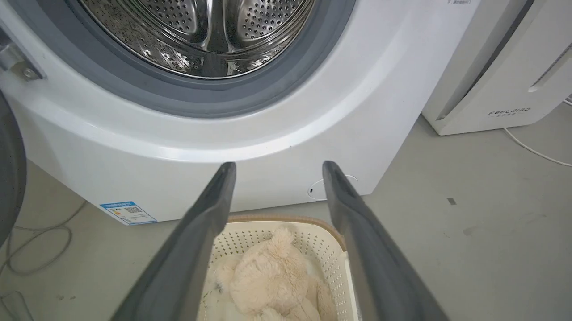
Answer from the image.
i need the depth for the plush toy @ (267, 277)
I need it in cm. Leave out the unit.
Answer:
34
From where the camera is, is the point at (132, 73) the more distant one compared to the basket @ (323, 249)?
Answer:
No
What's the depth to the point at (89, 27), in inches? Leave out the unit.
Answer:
11
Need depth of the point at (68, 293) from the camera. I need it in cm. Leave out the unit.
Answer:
46
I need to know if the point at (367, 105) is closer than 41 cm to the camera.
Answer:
Yes
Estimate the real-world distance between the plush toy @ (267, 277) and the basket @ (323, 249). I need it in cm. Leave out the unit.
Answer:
11
